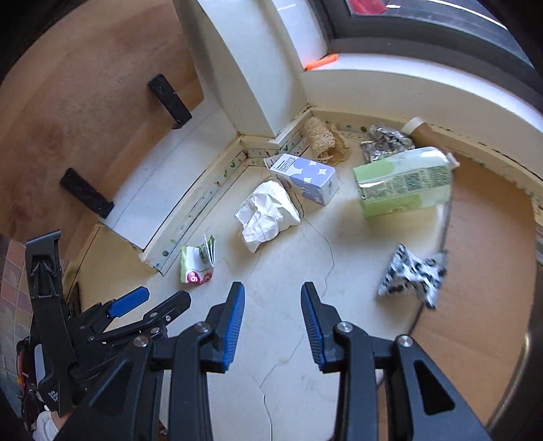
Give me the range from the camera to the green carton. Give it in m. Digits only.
0.166

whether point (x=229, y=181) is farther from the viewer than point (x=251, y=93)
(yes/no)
Yes.

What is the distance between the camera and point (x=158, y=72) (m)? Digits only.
0.159

